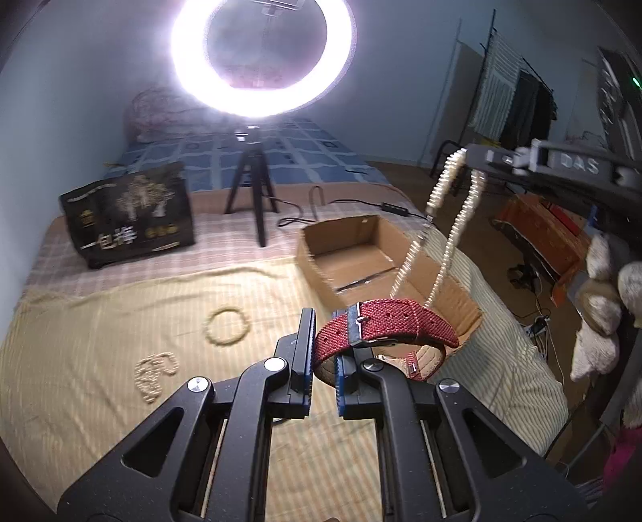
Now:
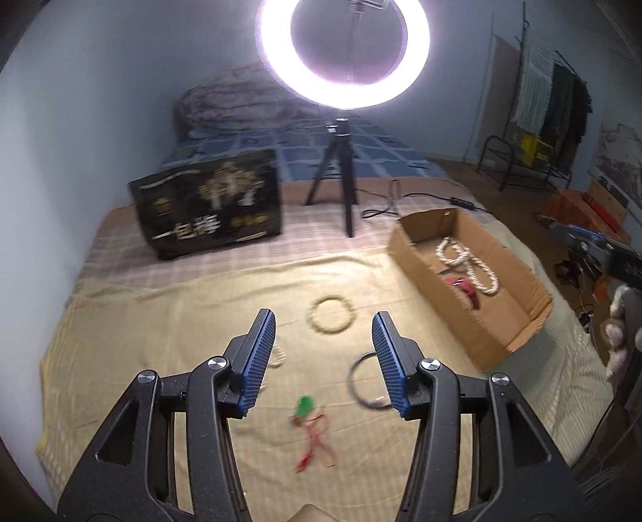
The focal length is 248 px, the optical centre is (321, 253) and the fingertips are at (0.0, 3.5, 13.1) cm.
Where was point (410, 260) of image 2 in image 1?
[310, 272]
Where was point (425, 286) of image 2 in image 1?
[325, 299]
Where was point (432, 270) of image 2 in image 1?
[328, 283]
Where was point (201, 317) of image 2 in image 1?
[115, 324]
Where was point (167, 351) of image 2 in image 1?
[87, 355]
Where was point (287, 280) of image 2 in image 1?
[191, 291]
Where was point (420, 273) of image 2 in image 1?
[319, 285]
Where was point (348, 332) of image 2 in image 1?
[240, 345]
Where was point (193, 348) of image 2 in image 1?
[107, 352]
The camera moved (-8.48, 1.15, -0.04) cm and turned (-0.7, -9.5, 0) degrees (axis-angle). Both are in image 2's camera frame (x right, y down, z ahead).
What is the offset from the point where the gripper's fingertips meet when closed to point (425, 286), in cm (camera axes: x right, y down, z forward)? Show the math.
In image 1: (325, 299)
Lens distortion: too large to triangulate
Estimated depth ~ 32.1 cm
Right of the camera ~ 14.4 cm
Down from the camera ~ 4.6 cm
From the fingertips = (right, down, depth) - fingertips = (14.4, 4.6, 32.1) - (0.0, 3.5, 13.1) = (14.4, 1.1, 19.0) cm
Between the fingers? no
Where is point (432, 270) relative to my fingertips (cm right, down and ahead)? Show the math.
In image 1: (328, 283)
Lens distortion: too large to triangulate
Estimated depth ~ 29.1 cm
Right of the camera ~ 14.0 cm
Down from the camera ~ 2.1 cm
From the fingertips = (right, down, depth) - fingertips = (14.0, 2.1, 29.1) - (0.0, 3.5, 13.1) = (14.0, -1.4, 16.0) cm
Between the fingers? no
